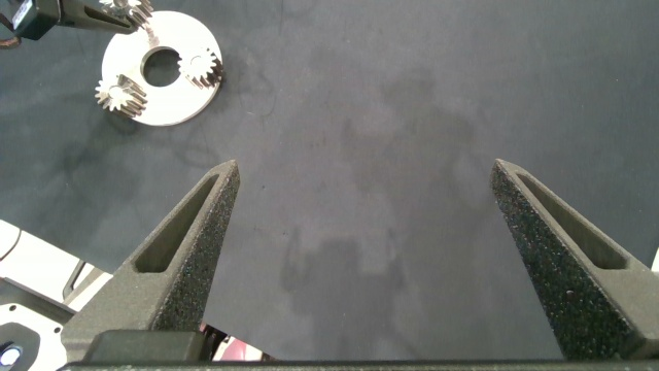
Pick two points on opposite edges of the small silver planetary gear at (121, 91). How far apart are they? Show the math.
True size ≈ 4.0 cm
Edges: (116, 112), (126, 77)
Apparent size = √((126 − 116)² + (112 − 77)²) = 36 px
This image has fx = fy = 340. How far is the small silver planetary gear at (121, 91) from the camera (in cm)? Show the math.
Distance = focal length × true size / apparent size = 340 × 4.0 / 36 = 37.8 cm
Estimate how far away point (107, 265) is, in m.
0.36
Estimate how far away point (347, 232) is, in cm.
36.7
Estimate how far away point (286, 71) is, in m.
0.39
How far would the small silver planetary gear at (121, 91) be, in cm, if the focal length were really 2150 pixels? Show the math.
Distance = focal length × true size / apparent size = 2150 × 4.0 / 36 = 238.9 cm
